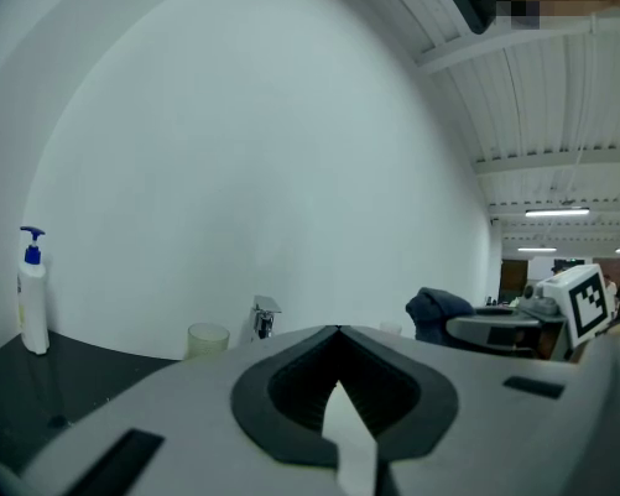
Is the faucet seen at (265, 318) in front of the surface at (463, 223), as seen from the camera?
yes
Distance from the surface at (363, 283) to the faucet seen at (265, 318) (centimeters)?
I'd say 38.8cm.
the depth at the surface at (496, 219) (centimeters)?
It's 266.8cm away.
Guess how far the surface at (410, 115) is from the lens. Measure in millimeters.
Close to 812mm.
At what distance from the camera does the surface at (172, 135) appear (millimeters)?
Roughly 320mm from the viewpoint.
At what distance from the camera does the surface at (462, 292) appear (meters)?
Close to 1.418m.
